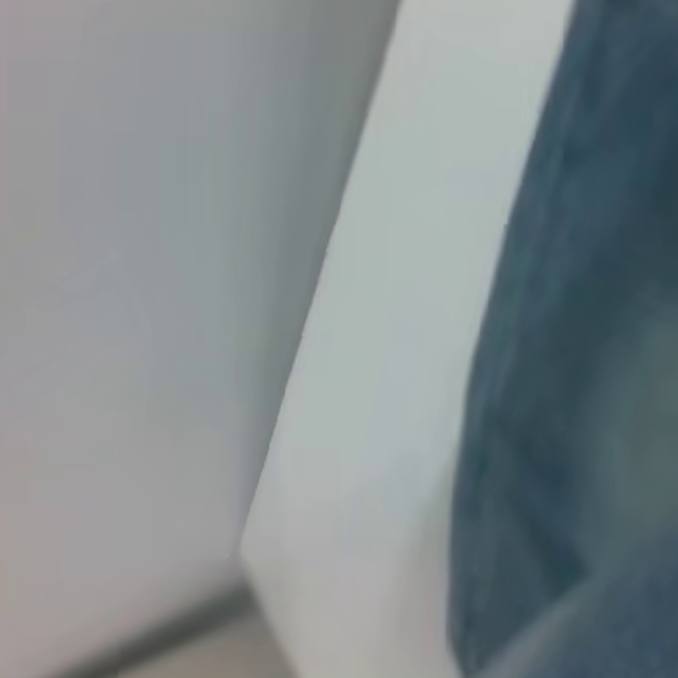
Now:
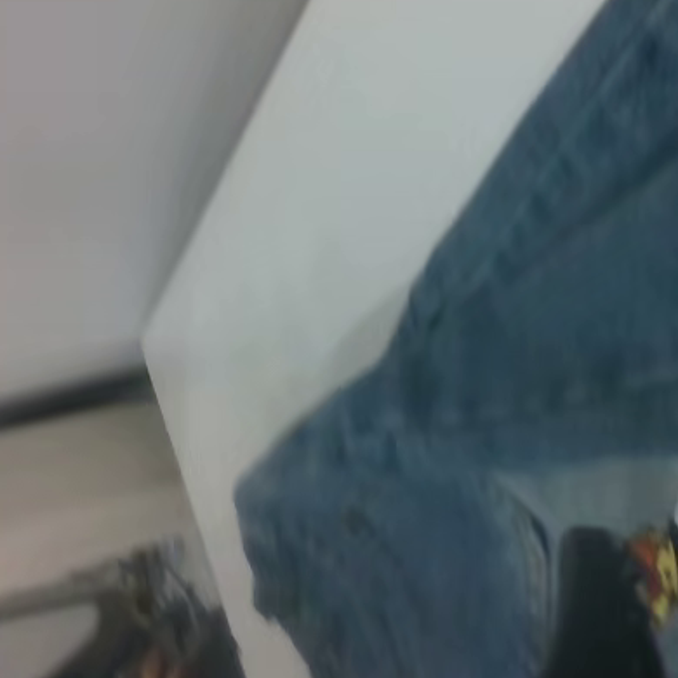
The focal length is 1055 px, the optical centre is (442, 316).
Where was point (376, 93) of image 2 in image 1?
[407, 258]
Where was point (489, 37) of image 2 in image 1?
[475, 194]
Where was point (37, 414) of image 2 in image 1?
[168, 636]
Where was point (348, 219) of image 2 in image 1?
[406, 361]
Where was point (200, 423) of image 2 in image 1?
[314, 601]
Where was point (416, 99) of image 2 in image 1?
[436, 253]
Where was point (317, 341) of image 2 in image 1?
[401, 473]
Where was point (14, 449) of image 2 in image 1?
[154, 669]
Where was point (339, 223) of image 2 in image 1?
[400, 366]
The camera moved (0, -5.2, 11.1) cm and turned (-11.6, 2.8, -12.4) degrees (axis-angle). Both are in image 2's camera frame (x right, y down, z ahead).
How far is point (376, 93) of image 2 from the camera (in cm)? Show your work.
Match in image 1: (407, 258)
Lens distortion: small
Without the rotation = (407, 258) rotated by (11.6, -2.8, 12.4) degrees = (391, 27)
Shift in y = 27 - 93 = -66 px
Pixels from centre = 27 - 316 = -289 px
Depth = (focal length * move down - pixels from centre * move ahead) / shift = (1055 * (-5.2) - (-289) * 11.1) / (-66) = (-5486 - (-3207.9)) / (-66) = -2278.1 / (-66) = 34.5 cm
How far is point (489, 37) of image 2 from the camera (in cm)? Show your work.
Match in image 1: (475, 194)
Lens distortion: small
Without the rotation = (475, 194) rotated by (11.6, -2.8, 12.4) degrees = (474, -24)
Shift in y = -24 - 37 = -61 px
Pixels from centre = -24 - 316 = -340 px
Depth = (focal length * move down - pixels from centre * move ahead) / shift = (1055 * (-5.2) - (-340) * 11.1) / (-61) = (-5486 - (-3774)) / (-61) = -1712 / (-61) = 28.1 cm
